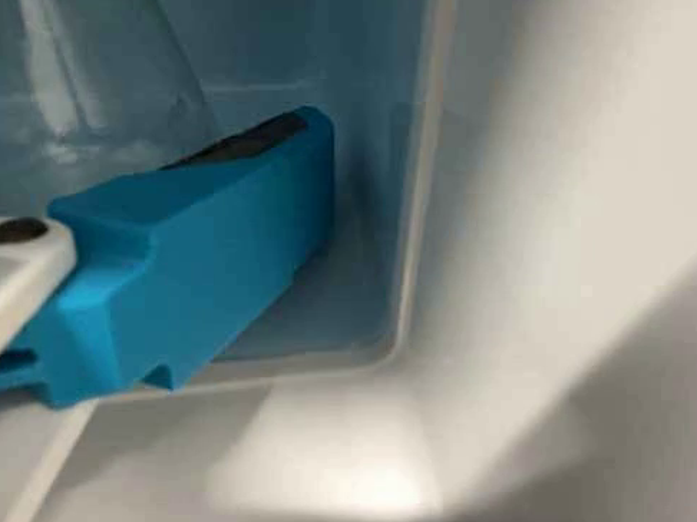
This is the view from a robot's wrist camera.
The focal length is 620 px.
Question: How far is the spot at column 547, row 469 to the spot at column 587, row 95 in cm?
Answer: 4.7

Question: How far is the spot at column 506, row 138 to the spot at column 456, row 481 in cm?
Answer: 6.6

Question: How far is the spot at column 223, row 516 to the spot at column 380, row 204 in cm?
Answer: 7.4

Question: Checking: how far is the spot at column 547, row 469 from my camera right now in cm?
Answer: 8.0

Question: Quick one: depth of the spot at column 456, row 481 in cm?
Answer: 11.6

Question: Which is nearest the camera out of the spot at column 506, row 138 and the spot at column 223, row 516?
Answer: spot at column 506, row 138

Question: Which lies at the greater depth: the spot at column 587, row 95 or the spot at column 380, row 204?
Answer: spot at column 380, row 204

